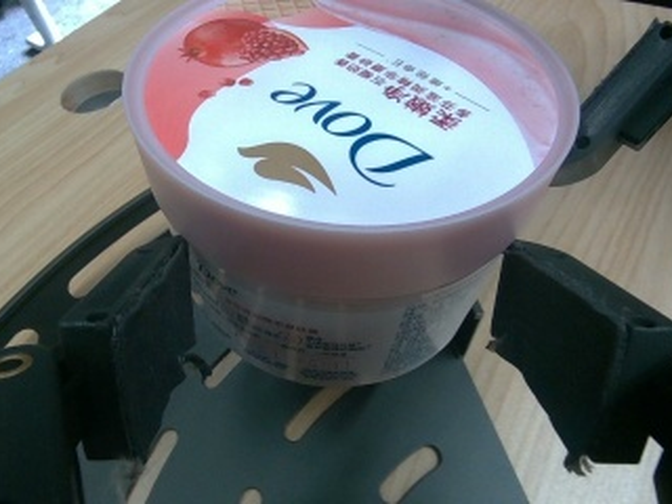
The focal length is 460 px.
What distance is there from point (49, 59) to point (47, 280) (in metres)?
0.253

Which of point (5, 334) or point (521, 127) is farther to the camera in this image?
point (5, 334)

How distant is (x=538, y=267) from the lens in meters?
0.081

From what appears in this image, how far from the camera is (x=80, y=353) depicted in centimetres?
6.3

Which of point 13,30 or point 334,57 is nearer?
point 334,57

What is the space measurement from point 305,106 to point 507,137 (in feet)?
0.117

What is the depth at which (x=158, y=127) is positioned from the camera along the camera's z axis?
0.077 metres

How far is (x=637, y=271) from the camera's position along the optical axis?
0.689 feet

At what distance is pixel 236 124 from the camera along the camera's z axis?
0.079m

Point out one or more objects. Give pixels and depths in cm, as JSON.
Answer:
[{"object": "tub", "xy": [351, 166], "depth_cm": 7.5}]

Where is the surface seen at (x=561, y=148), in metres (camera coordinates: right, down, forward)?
(0.038, -0.017, 0.079)

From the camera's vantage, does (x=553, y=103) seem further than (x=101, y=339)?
Yes

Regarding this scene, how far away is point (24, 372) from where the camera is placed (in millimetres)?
60

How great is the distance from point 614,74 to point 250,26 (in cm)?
8.3

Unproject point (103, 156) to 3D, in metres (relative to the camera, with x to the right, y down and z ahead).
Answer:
(-0.143, -0.059, 0.270)

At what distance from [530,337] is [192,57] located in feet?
0.270

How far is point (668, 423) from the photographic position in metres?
0.068

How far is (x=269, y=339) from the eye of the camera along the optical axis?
0.098 m
